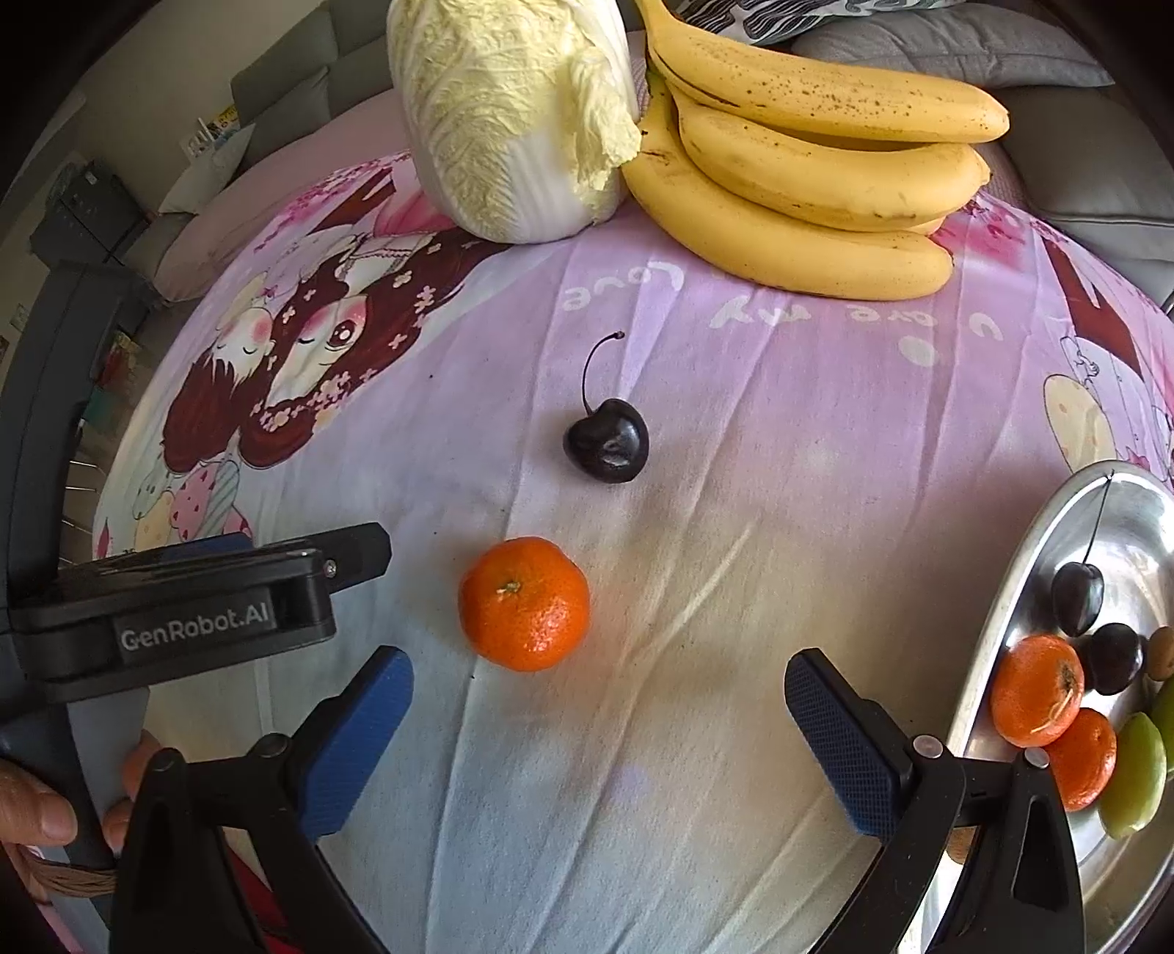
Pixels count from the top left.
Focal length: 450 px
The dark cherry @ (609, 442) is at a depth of 14.4 cm.
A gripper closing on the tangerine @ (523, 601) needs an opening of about 3.8 cm.
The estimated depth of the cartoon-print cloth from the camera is 13.8 cm.
